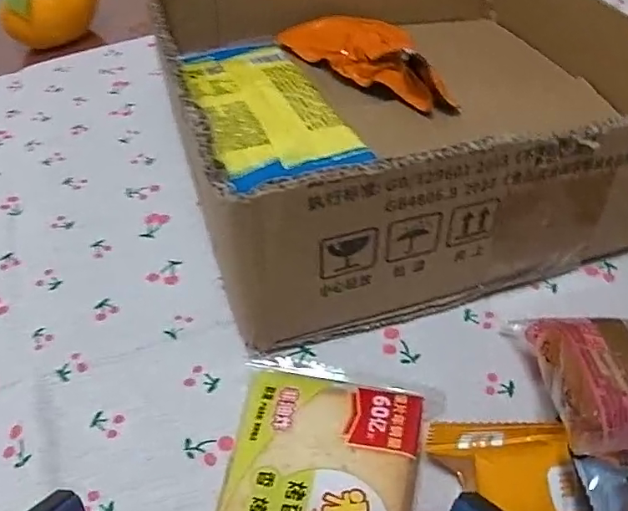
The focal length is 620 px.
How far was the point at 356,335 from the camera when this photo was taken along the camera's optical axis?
24.2cm

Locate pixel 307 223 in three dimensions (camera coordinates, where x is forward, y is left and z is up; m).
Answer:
(0.192, 0.002, 0.010)

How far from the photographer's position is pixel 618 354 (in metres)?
0.19

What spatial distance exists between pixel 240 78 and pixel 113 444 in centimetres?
20.7

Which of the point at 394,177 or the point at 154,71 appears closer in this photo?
the point at 394,177

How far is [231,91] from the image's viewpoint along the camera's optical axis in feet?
1.04

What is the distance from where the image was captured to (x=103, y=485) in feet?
0.64

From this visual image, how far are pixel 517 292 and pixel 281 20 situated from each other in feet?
0.81

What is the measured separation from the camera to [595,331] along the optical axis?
20.2 centimetres

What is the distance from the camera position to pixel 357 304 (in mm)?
229

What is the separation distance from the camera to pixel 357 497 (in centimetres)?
17.1

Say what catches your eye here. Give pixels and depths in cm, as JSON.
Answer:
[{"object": "yellow-blue packet", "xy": [267, 113], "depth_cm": 29.4}, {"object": "orange packet", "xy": [372, 58], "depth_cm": 33.6}, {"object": "open cardboard box", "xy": [484, 226], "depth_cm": 22.3}, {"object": "yellow-green toast-slice packet", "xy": [317, 510], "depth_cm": 16.8}, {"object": "orange fruit", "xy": [48, 0], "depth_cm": 41.6}]

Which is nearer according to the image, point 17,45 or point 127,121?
point 127,121

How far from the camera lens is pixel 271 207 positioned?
0.601ft

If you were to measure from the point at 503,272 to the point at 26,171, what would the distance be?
0.26m

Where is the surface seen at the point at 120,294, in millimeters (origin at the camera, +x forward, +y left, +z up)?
(259, 83, -16)

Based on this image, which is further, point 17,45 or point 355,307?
point 17,45

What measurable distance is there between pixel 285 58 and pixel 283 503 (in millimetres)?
263
